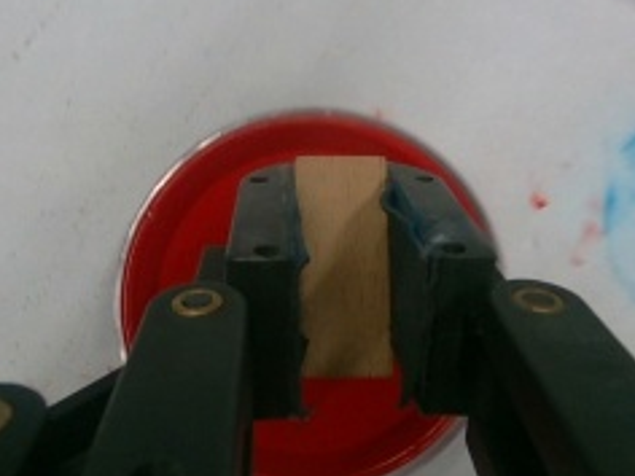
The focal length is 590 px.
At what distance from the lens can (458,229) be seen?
0.087 metres

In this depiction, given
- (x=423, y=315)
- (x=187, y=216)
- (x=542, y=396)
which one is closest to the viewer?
(x=542, y=396)

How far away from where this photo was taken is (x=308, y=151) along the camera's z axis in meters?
0.125

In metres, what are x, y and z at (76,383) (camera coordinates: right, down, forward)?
(-0.055, 0.033, 0.131)

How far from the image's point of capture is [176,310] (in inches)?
2.97

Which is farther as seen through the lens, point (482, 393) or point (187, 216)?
point (187, 216)

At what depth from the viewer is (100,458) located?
53mm

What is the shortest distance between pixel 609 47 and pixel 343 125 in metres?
0.068

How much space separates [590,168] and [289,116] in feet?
0.227

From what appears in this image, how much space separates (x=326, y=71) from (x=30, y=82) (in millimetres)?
74

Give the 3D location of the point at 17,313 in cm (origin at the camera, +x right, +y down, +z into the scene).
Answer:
(-7.1, 1.8, 13.5)

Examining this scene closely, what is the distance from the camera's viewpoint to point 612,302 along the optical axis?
0.129 meters

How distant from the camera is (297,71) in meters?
0.141

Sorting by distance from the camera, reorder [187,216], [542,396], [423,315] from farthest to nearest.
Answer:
[187,216] → [423,315] → [542,396]

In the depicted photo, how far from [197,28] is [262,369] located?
9.5 cm

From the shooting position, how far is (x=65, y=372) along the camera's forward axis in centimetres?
13.2

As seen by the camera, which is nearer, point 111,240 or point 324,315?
point 324,315

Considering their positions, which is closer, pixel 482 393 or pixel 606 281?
pixel 482 393

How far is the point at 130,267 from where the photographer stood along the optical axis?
119mm

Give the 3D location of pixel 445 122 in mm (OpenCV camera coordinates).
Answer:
(29, -27, 137)

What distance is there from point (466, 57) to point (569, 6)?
2.7 centimetres

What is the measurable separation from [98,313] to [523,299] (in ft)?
0.316

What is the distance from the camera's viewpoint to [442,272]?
0.266 feet
